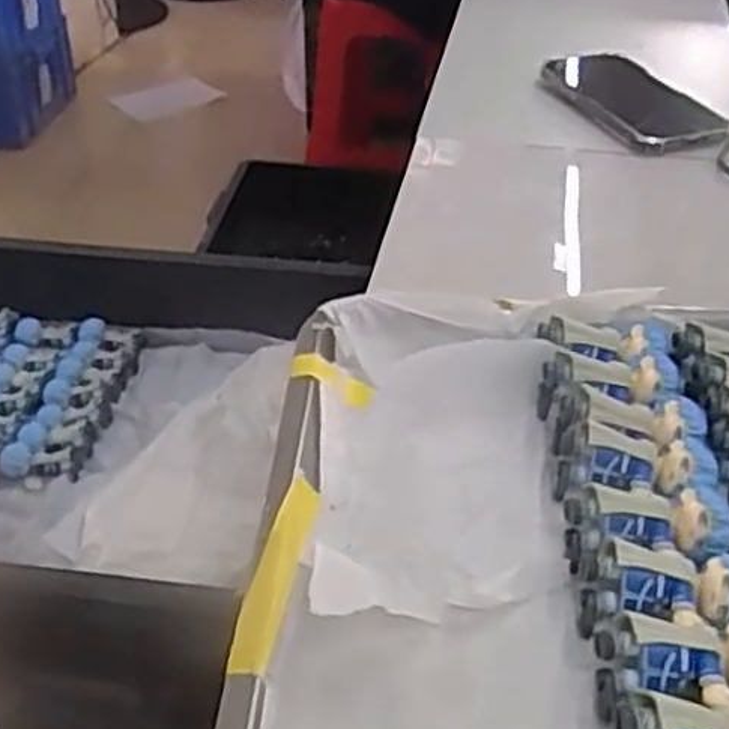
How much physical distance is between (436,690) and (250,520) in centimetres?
41.1

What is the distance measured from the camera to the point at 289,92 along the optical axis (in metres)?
2.714

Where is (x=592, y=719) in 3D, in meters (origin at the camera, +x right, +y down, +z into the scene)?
(0.074, 0.115, 0.317)

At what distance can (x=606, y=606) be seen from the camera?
1.136 ft

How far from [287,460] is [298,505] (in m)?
0.022

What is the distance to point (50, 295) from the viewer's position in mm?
939

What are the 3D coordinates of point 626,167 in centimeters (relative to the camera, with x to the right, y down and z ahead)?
(18.5, -14.0, 68.2)

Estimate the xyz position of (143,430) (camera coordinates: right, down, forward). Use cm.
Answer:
(-19.6, 5.8, 85.5)

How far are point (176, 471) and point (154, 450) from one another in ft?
0.118

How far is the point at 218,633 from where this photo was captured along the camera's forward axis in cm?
57.5

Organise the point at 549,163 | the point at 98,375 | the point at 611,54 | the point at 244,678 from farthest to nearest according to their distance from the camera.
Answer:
1. the point at 98,375
2. the point at 611,54
3. the point at 549,163
4. the point at 244,678

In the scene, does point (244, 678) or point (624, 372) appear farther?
point (624, 372)

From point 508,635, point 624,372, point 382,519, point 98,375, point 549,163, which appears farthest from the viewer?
point 98,375

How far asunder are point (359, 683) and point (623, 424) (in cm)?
15.4

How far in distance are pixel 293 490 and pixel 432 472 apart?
6.4 centimetres

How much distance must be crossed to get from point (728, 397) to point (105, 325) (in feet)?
2.198

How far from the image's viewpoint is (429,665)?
334 millimetres

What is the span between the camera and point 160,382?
0.894 m

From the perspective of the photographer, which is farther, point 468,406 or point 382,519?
point 468,406

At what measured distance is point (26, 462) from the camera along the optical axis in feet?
2.622

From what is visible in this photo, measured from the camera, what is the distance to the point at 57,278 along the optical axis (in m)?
0.933

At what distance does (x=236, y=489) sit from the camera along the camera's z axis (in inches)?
29.26

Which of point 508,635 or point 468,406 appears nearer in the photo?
point 508,635
